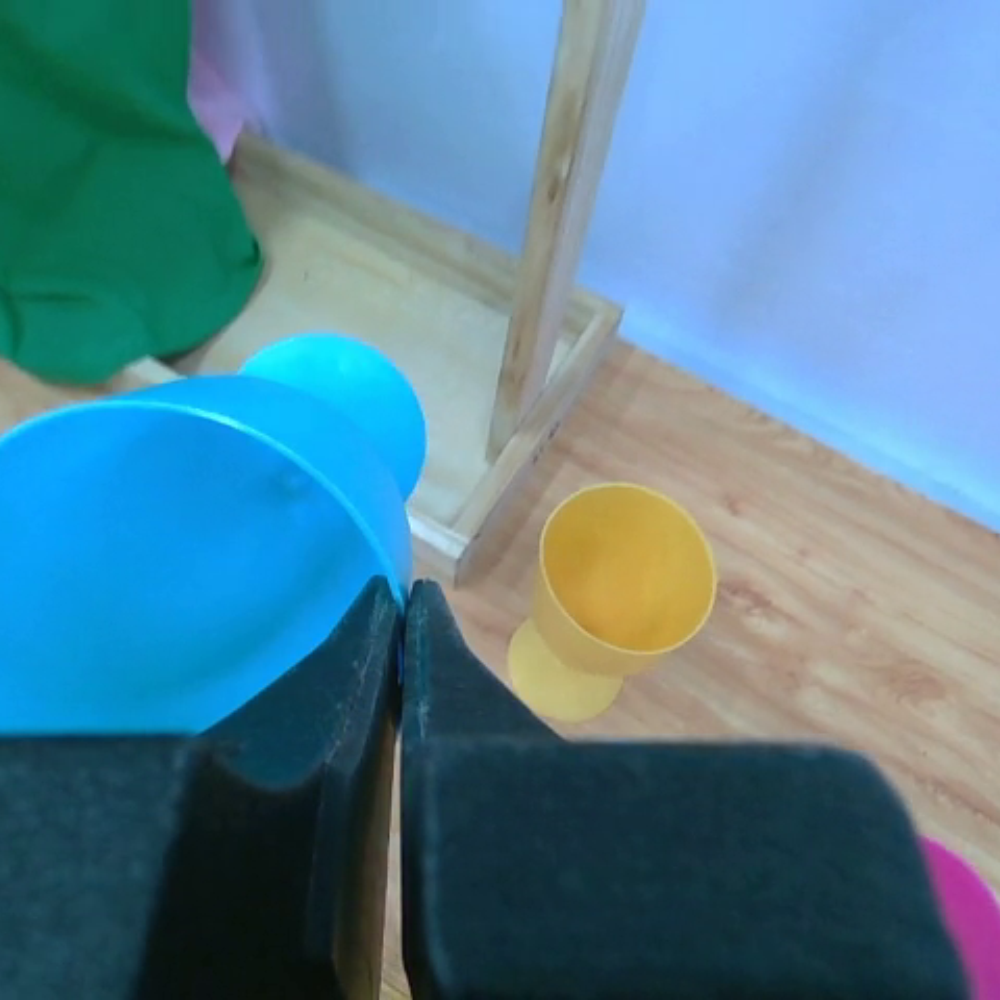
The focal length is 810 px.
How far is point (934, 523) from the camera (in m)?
0.58
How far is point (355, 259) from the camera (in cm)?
66.1
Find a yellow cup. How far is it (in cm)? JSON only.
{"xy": [623, 592], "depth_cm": 44.4}
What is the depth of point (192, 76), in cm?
64.2
